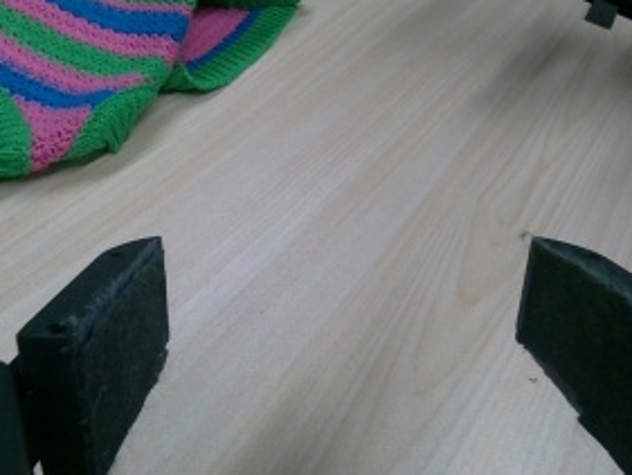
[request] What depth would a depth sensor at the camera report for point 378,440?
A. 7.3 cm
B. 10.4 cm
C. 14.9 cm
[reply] C
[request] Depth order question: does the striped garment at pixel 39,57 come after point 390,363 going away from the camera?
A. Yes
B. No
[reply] A
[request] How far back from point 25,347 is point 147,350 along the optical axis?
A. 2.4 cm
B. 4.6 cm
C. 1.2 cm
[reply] A
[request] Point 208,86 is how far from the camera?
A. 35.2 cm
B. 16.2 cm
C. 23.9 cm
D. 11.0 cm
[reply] C
